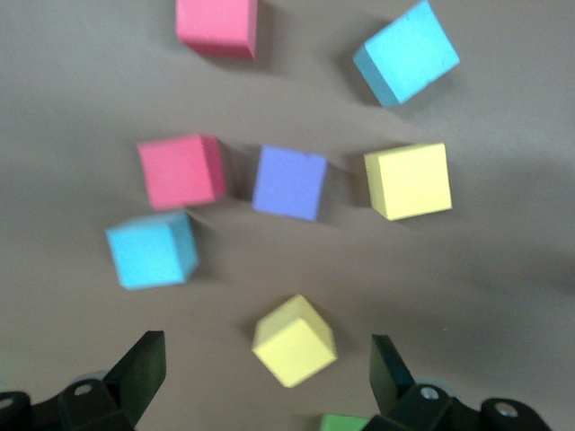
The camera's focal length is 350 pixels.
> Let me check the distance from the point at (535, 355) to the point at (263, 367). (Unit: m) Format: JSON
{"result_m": 0.334}
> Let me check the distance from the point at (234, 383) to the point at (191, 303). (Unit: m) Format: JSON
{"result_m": 0.119}
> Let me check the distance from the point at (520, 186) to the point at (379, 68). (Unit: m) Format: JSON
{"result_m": 0.215}
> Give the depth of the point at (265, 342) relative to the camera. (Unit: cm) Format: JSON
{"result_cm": 35.6}
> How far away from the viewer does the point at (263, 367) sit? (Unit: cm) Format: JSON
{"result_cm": 42.8}
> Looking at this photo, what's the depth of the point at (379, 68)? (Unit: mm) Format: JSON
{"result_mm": 296}
